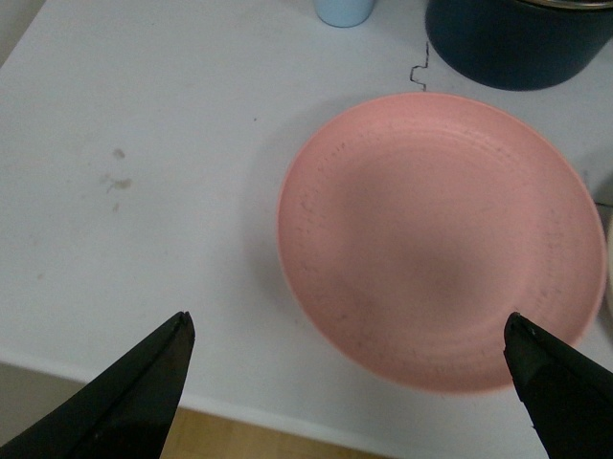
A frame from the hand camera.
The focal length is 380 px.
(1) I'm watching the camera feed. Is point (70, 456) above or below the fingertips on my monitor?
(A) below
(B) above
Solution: A
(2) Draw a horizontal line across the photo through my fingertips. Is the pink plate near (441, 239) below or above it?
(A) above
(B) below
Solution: A
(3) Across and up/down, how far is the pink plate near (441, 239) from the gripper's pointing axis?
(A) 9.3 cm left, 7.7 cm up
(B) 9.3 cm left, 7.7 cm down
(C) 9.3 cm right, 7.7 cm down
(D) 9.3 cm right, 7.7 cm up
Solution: C
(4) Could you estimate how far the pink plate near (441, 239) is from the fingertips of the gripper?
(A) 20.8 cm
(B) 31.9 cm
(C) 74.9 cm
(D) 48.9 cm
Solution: A
